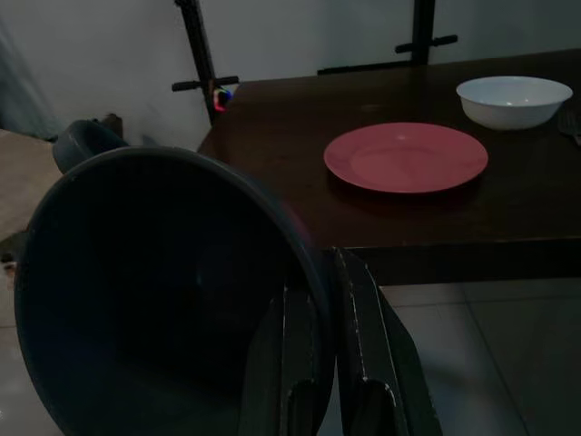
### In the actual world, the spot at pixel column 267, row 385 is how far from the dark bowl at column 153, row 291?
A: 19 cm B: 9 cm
B

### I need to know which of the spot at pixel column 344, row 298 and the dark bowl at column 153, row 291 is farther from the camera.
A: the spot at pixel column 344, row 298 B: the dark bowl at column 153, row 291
B

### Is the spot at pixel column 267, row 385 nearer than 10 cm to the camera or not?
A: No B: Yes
B

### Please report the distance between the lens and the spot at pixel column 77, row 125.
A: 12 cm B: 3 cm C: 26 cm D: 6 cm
A

